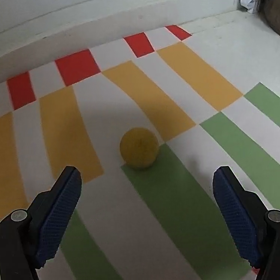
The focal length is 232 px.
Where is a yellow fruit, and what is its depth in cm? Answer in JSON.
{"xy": [139, 147], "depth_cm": 15.6}
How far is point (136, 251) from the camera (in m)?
0.12
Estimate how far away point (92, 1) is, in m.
0.25
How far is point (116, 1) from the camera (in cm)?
25.9
